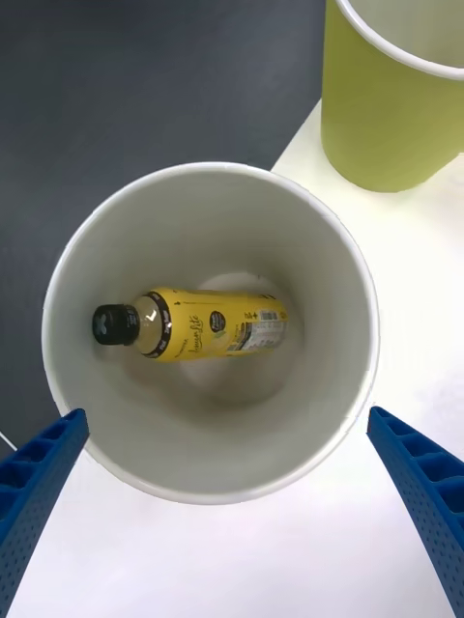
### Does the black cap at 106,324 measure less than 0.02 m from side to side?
no

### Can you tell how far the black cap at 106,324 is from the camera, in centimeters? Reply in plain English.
The black cap at 106,324 sits 26.3 cm from the camera.

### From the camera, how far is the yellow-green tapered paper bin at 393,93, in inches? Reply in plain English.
Looking through the camera, the yellow-green tapered paper bin at 393,93 is about 10.6 in away.

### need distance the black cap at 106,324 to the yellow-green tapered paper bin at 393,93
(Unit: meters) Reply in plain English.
The straight-line distance between the black cap at 106,324 and the yellow-green tapered paper bin at 393,93 is 0.262 m.

